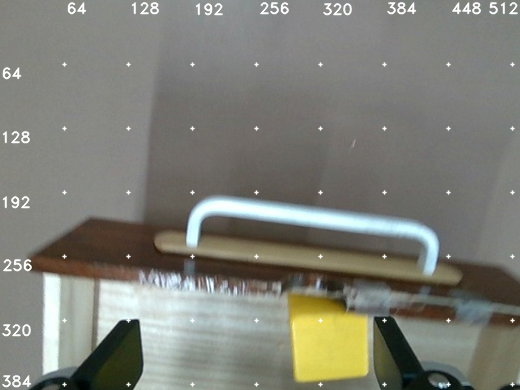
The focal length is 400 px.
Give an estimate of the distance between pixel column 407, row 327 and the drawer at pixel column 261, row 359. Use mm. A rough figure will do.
117
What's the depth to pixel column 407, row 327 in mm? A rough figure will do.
304
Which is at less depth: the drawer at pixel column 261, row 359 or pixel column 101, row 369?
pixel column 101, row 369
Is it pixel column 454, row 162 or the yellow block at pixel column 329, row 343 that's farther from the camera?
pixel column 454, row 162
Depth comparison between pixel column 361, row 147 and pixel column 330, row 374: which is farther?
pixel column 361, row 147
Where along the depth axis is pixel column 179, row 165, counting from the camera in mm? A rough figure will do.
391
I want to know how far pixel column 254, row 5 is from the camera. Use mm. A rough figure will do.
349
